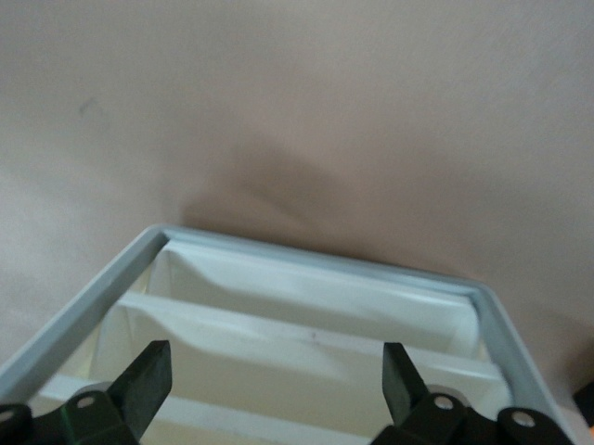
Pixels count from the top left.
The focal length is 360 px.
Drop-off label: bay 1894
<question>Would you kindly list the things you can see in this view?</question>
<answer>There is a black gripper, a grey-framed unit with pale tiers, and a plain pale surface with shadows on it.</answer>
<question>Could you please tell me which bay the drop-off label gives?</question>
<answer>Bay 1894</answer>
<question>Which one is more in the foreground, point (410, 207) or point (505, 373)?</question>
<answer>point (505, 373)</answer>
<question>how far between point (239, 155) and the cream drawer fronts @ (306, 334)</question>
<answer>14.0 centimetres</answer>
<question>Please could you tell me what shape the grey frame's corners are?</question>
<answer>The visible corners are slightly rounded.</answer>
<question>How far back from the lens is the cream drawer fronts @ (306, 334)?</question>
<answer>23.0 centimetres</answer>
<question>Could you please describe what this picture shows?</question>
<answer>A black two-fingered gripper is in front of a grey-framed unit with white or cream tiers inside, set against a plain pale surface.</answer>
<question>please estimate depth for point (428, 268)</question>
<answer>29.4 centimetres</answer>
